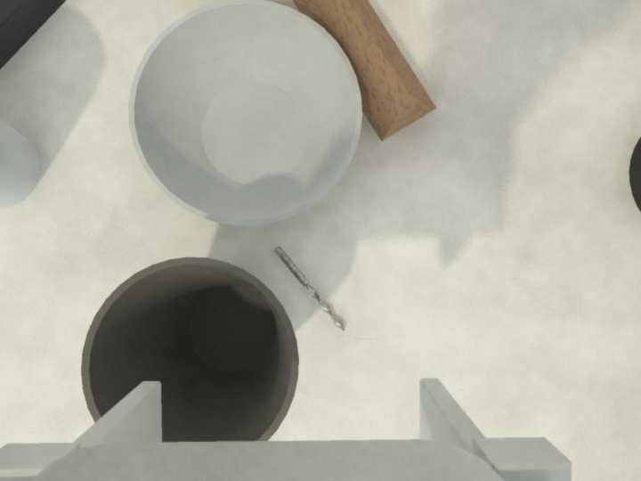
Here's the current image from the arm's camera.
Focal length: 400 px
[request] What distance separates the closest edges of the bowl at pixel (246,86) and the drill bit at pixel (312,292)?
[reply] 0.027 m.
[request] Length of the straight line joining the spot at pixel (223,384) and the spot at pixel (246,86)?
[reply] 0.181 m.
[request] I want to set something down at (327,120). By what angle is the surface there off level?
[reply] 47 degrees.
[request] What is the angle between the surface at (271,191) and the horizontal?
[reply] 42 degrees.
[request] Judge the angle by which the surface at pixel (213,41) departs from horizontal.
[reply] 59 degrees.
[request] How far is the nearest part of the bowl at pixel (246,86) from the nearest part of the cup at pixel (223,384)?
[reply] 0.025 m.
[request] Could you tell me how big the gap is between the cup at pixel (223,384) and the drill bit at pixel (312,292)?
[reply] 0.020 m.
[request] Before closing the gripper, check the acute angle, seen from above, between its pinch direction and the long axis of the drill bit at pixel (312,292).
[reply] 51 degrees.
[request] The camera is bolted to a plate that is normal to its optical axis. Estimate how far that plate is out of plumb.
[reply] 86 degrees.
